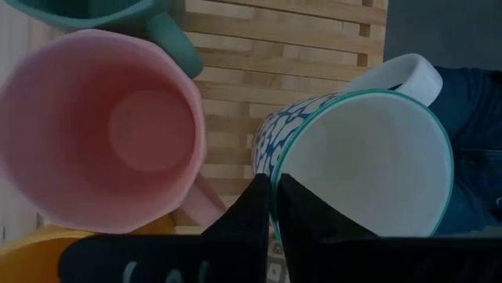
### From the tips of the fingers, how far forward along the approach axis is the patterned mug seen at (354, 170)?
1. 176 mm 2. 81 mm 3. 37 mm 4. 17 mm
3

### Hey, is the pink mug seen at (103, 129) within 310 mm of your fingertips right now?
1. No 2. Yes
2

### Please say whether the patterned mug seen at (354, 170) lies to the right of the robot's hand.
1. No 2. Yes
2

